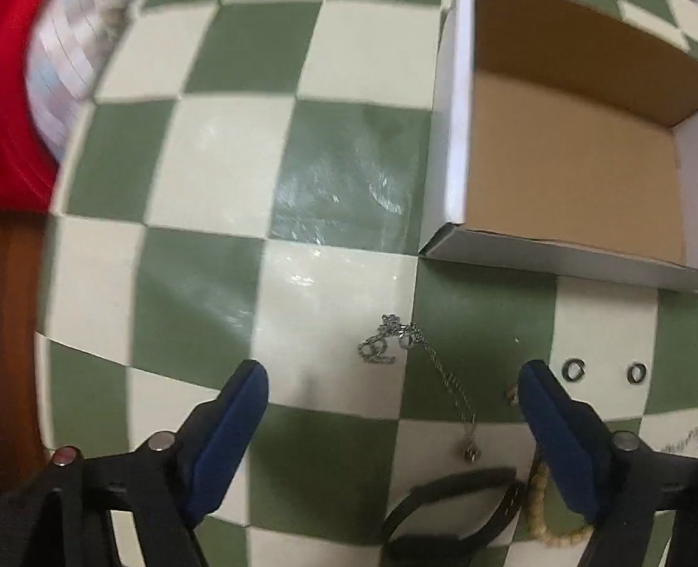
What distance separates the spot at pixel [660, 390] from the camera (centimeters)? 16.9 cm
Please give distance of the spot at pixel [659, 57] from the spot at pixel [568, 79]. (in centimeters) 6.1 cm
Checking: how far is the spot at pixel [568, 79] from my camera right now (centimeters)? 17.0 cm
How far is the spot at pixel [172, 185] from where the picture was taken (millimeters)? 192 mm
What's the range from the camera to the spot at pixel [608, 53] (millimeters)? 136 mm
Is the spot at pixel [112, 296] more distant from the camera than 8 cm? Yes
